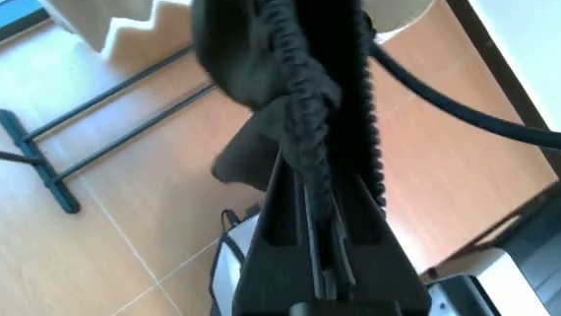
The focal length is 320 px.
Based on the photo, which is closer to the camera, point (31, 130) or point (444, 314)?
point (444, 314)

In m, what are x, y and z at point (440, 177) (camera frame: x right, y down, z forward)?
(0.682, 0.082, 1.344)

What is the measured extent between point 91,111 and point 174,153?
31.3 centimetres

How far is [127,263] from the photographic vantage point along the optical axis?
3.622ft

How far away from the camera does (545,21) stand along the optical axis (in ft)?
3.792

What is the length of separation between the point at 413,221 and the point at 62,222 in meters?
1.298

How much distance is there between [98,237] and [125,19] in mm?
768

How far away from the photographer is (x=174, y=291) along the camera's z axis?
1.119 metres

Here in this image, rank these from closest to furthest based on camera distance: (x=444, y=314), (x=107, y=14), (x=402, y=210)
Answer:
(x=444, y=314)
(x=107, y=14)
(x=402, y=210)

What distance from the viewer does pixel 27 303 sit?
1039 mm

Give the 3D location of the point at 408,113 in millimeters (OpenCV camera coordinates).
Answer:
(544, -188, 1344)

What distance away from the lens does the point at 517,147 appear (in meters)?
1.422

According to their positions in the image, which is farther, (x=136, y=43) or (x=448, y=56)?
(x=448, y=56)

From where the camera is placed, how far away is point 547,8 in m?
1.131

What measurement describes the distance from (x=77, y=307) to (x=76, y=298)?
0.095 feet

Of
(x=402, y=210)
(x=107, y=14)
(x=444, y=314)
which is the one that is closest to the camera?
(x=444, y=314)

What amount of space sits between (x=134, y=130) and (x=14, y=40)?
1.568ft

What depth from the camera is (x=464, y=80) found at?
1.404 metres

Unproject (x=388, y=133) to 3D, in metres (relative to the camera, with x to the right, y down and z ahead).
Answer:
(0.448, -0.103, 1.319)

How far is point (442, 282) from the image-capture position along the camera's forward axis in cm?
36.5

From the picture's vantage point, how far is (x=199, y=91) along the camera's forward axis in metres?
1.195

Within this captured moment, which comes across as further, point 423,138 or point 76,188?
point 423,138

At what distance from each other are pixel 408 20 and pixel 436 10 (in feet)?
1.532
